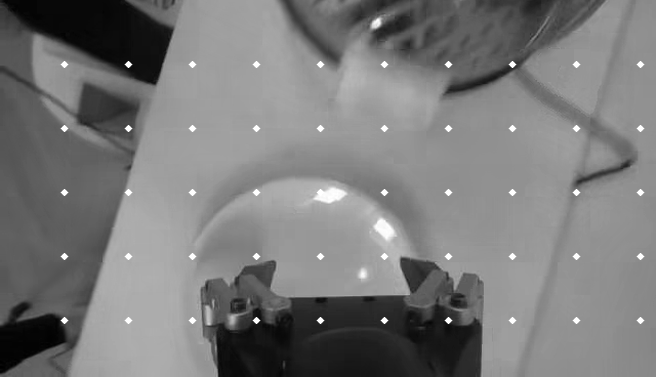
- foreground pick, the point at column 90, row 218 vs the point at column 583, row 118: the point at column 583, row 118
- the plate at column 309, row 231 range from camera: 446mm
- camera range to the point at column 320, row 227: 447mm
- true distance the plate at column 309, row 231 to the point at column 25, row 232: 1307mm
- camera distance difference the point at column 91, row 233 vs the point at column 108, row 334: 762mm
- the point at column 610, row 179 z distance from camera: 463mm
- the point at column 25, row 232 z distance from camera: 1198mm
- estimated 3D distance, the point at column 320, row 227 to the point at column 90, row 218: 1139mm
